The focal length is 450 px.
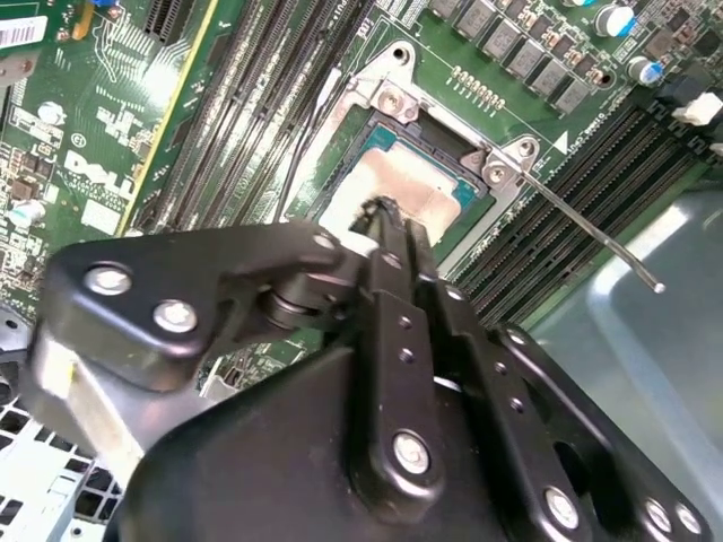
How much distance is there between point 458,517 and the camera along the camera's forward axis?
0.07 meters

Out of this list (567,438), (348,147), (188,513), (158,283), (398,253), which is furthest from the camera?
(348,147)

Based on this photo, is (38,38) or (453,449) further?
(38,38)

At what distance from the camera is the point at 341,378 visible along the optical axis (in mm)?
82

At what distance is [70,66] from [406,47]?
113 millimetres

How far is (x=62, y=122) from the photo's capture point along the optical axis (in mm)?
160

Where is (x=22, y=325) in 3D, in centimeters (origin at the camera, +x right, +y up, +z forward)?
(-16.5, -2.9, 21.6)

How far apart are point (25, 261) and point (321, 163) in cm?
13.9

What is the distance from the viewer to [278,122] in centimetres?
15.7

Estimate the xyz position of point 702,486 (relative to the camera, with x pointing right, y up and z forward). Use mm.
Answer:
(95, -61, 123)

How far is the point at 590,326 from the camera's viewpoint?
0.601ft

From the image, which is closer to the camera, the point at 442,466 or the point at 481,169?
the point at 442,466

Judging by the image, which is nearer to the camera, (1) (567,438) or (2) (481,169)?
(1) (567,438)

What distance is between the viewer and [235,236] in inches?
3.91

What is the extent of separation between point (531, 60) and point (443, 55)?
2.8cm

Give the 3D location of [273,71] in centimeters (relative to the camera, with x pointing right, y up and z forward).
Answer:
(-2.8, 6.5, 14.7)

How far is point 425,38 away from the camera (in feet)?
0.47

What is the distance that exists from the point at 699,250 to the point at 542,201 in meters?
0.06

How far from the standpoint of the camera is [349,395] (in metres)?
0.08

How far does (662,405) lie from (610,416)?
0.02 metres

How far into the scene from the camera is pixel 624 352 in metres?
0.16

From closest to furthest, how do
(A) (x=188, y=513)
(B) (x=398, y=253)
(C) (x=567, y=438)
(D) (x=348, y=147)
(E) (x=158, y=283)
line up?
1. (A) (x=188, y=513)
2. (E) (x=158, y=283)
3. (C) (x=567, y=438)
4. (B) (x=398, y=253)
5. (D) (x=348, y=147)
